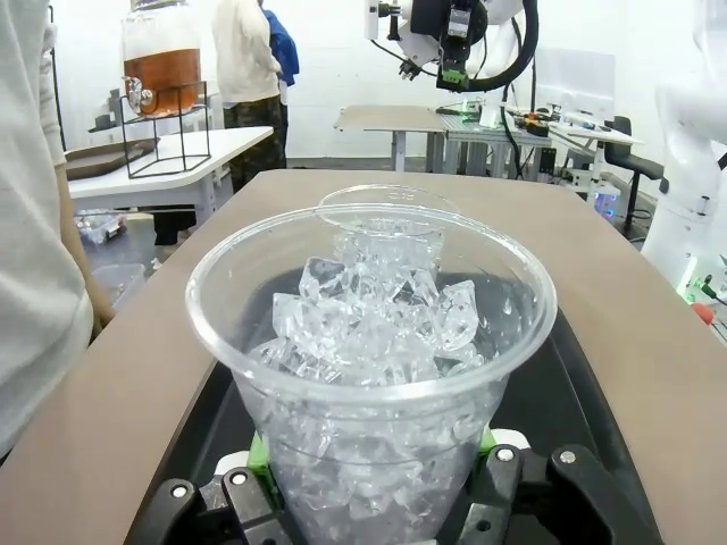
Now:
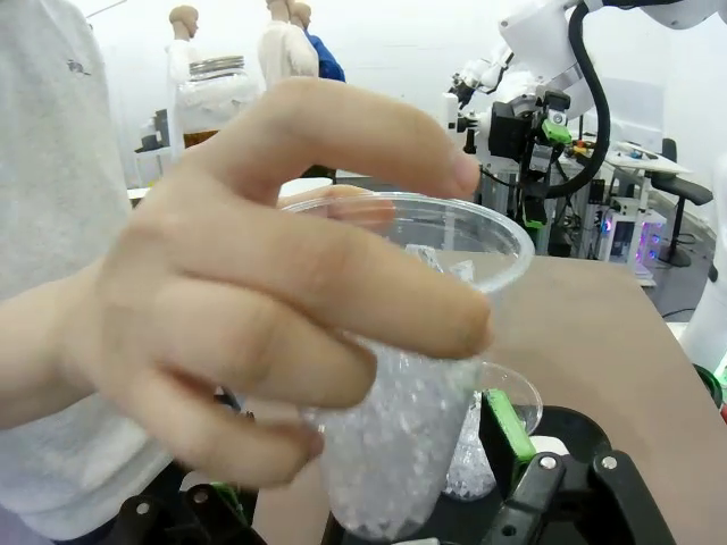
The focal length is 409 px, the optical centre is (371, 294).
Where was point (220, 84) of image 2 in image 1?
[164, 12]
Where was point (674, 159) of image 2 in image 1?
[628, 134]
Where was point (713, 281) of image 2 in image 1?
[665, 192]
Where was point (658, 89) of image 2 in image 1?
[610, 57]
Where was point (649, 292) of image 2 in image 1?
hidden
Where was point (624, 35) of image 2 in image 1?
[581, 19]
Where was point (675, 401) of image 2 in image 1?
[634, 286]
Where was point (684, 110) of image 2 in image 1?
[640, 92]
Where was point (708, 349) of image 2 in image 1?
[666, 264]
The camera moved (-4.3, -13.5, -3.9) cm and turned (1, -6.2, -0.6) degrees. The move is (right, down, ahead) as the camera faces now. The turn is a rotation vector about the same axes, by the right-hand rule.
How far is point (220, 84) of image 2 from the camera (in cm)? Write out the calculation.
In image 1: (164, 12)
Lens distortion: too large to triangulate
Estimated depth ≈ 65.2 cm
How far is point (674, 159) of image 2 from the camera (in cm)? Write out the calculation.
In image 1: (628, 134)
Lens distortion: too large to triangulate
Estimated depth ≈ 251.5 cm
